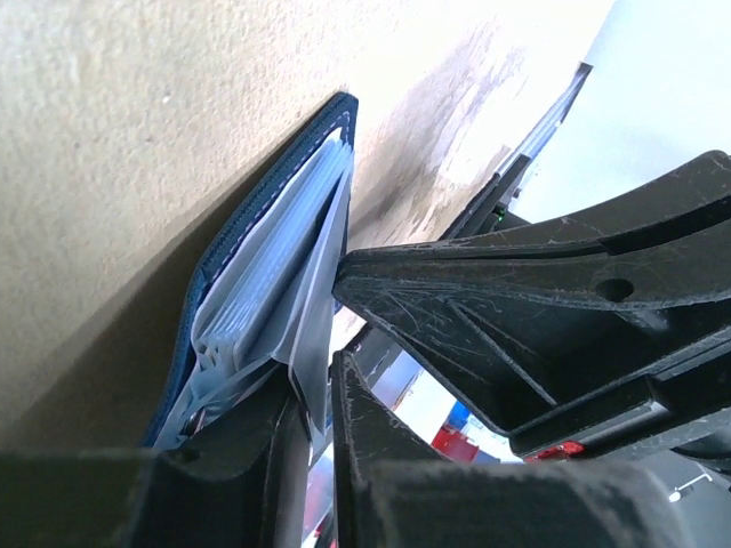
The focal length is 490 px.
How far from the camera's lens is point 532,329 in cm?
15.6

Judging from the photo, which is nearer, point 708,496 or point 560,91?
point 560,91

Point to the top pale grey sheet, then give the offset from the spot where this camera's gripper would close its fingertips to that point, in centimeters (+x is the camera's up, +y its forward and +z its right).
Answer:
(322, 280), offset (2.4, -1.1, 0.1)

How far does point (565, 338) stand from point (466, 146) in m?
0.138

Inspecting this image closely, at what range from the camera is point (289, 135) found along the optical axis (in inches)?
4.12

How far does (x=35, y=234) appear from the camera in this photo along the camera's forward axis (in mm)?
63

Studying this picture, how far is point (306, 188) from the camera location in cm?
11.4

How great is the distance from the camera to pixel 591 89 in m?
0.600

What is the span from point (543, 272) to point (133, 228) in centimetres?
11.1

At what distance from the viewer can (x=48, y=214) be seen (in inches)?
2.48

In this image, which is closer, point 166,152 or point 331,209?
point 166,152

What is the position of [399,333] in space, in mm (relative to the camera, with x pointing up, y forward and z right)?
(-20, 163, 11)

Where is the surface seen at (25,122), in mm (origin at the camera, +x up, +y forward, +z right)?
(17, 54, -39)

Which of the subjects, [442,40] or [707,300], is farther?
[442,40]

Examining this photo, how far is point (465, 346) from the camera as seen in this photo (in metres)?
0.165

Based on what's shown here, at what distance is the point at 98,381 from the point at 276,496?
0.150 feet

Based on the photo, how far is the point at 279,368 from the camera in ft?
0.392

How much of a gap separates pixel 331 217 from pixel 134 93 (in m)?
0.068
